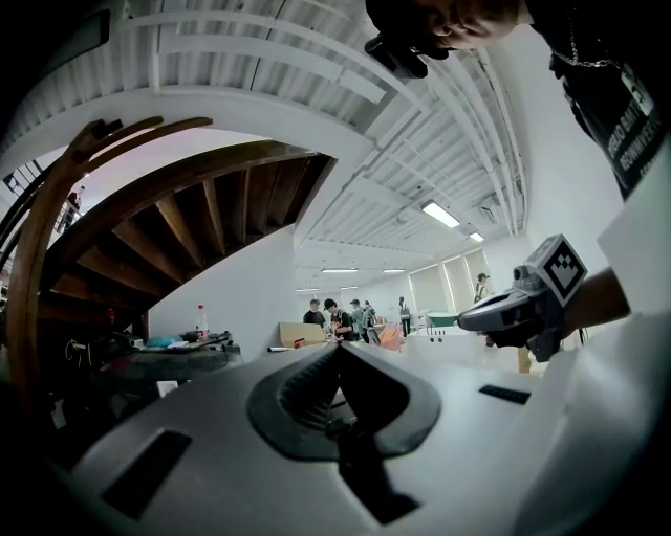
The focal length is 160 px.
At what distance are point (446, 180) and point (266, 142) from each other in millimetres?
2188

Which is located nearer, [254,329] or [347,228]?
[254,329]

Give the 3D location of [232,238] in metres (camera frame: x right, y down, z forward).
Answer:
(-1.163, -0.319, 1.567)

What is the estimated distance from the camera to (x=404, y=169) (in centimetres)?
158.7

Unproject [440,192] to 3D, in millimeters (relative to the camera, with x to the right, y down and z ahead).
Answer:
(1319, -943, 1668)

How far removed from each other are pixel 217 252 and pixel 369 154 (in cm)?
178.7

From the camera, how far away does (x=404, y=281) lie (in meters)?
6.002

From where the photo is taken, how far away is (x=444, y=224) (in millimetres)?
2659

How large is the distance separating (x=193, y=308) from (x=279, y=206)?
146.9 centimetres

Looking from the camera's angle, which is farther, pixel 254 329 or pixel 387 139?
pixel 254 329

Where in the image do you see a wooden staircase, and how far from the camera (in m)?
(211, 200), 0.830 m

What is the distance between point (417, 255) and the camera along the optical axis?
16.645 feet

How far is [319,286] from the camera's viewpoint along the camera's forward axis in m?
5.719

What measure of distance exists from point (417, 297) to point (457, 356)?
3554 mm

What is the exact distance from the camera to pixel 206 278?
4.762 ft

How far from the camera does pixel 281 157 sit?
883 mm

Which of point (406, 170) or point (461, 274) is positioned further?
point (461, 274)

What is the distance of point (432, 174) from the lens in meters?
1.635
